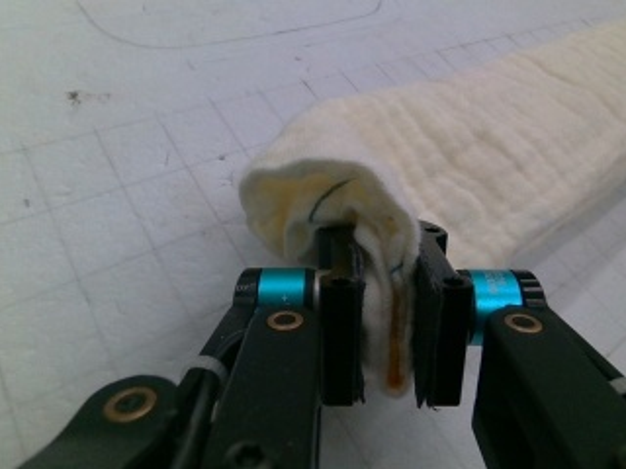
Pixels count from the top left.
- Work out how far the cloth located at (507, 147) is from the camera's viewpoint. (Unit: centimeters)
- 12.7 cm
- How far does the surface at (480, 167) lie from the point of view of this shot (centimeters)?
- 11.9 cm
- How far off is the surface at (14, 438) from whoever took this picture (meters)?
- 0.090 m
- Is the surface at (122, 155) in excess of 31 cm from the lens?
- no
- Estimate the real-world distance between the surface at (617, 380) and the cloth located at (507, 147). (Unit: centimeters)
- 8.3 cm
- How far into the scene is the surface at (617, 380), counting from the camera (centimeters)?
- 6.1 cm
